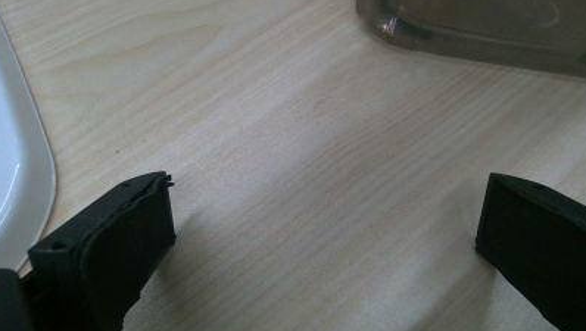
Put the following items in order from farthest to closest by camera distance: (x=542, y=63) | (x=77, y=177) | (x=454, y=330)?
(x=542, y=63) → (x=77, y=177) → (x=454, y=330)

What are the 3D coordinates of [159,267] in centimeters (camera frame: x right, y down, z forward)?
(-4.0, 3.1, 9.6)

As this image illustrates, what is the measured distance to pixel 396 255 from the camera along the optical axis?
0.097 meters

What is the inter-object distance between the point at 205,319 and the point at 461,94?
12.0 centimetres

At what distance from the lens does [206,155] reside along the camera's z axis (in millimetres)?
113

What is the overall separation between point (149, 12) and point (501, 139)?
156 mm

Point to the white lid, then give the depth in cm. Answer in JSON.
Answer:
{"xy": [13, 161], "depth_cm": 10.7}

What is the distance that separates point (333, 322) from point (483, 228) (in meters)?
0.049

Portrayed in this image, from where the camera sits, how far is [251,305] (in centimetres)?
9.1

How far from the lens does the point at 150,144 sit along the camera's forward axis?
115mm

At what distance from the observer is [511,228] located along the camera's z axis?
7.6 cm

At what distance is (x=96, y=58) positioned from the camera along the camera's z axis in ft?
0.438

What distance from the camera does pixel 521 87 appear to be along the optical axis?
0.411 feet

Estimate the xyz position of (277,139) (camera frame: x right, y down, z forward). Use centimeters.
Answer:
(-0.6, -1.0, 11.6)

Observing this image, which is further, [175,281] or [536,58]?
[536,58]

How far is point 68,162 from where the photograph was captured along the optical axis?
0.367ft

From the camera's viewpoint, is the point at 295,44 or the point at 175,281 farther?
the point at 295,44

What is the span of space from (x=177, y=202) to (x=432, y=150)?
0.294 feet
